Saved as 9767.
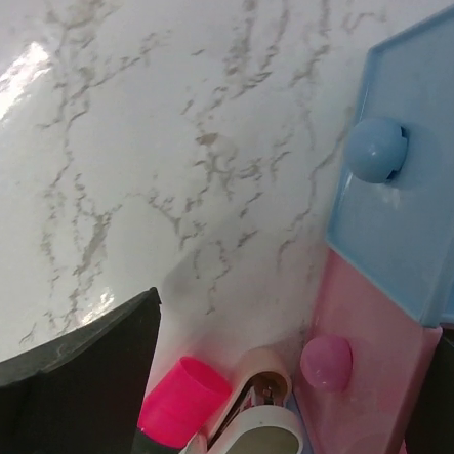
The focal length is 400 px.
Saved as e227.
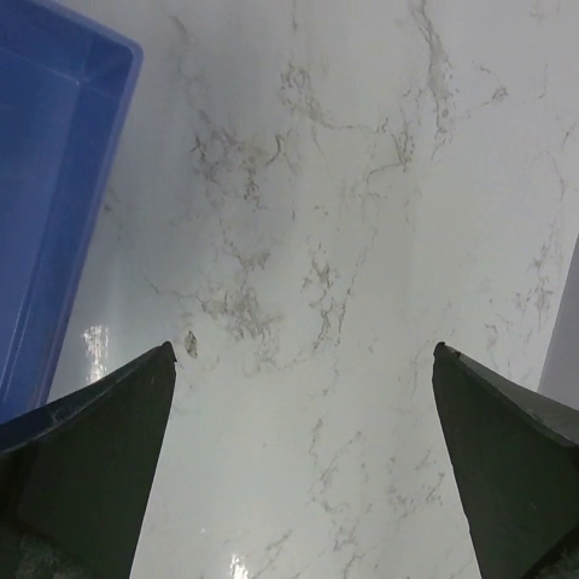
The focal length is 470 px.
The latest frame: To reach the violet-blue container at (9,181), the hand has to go left.
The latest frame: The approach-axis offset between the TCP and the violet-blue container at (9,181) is 2 inches.
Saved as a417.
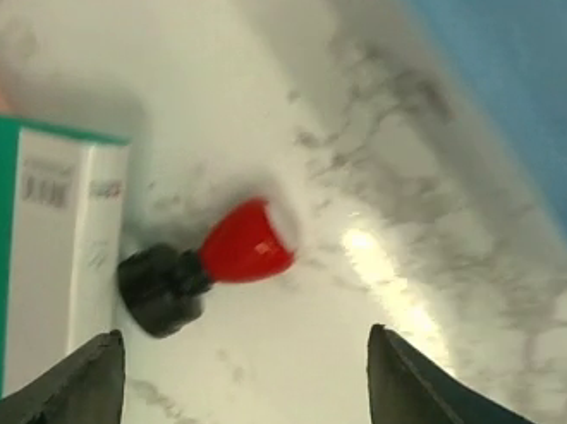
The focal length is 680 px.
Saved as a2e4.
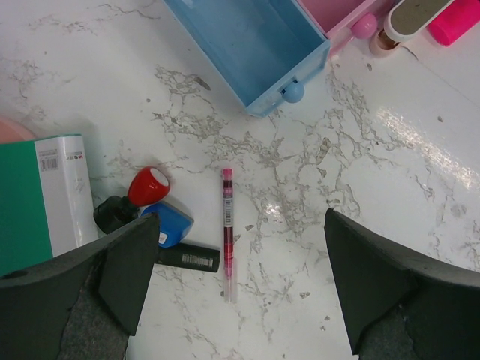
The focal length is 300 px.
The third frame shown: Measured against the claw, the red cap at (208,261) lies left.
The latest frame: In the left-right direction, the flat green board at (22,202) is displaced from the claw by 9 inches left.
